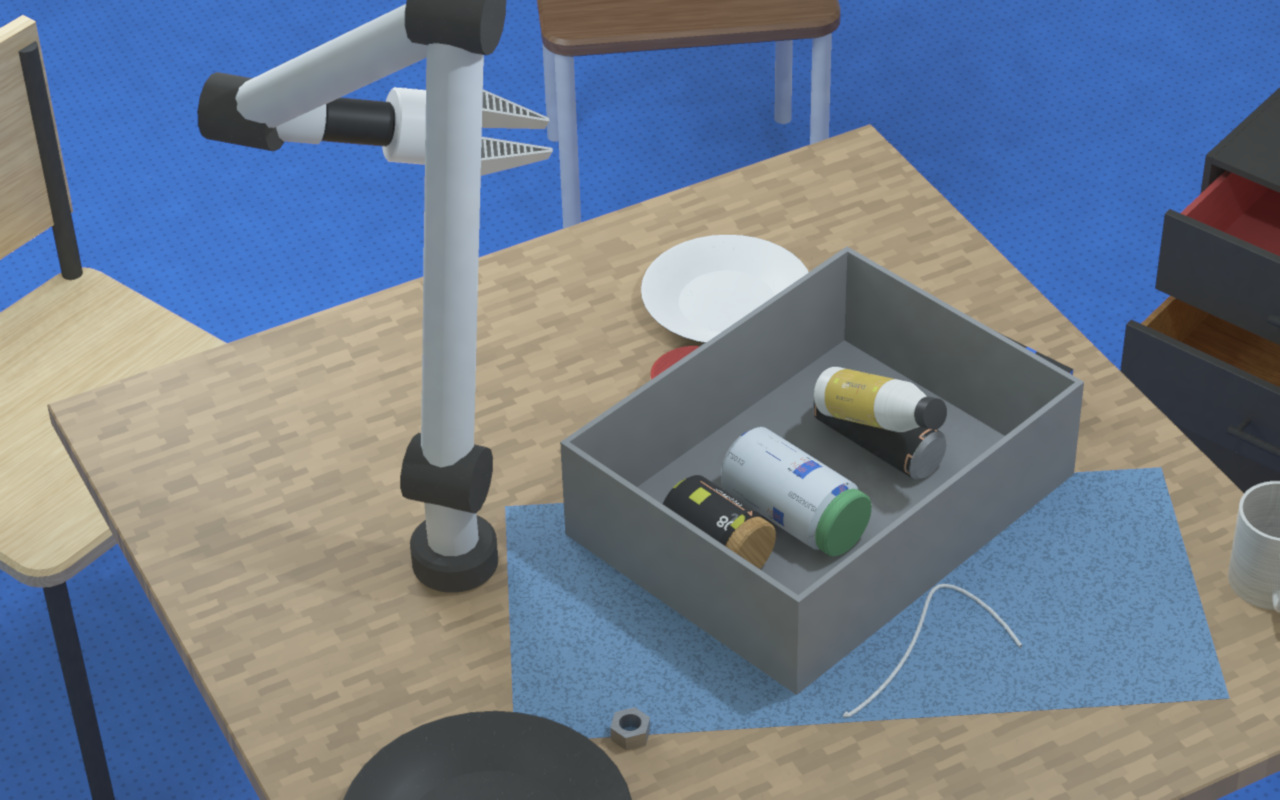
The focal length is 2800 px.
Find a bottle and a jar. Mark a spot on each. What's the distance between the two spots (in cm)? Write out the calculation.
Bottle: at (877, 401), depth ~ 263.8 cm
Jar: at (723, 518), depth ~ 259.7 cm
Difference across the image ~ 18.2 cm
Depth difference = 263.8 - 259.7 = 4.1 cm
Total distance = sqrt(difference across the image**2 + depth difference**2) = sqrt(18.2**2 + 4.1**2) = 18.7 cm
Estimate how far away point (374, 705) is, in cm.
252.5
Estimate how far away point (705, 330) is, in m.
2.895
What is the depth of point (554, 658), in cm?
256.3
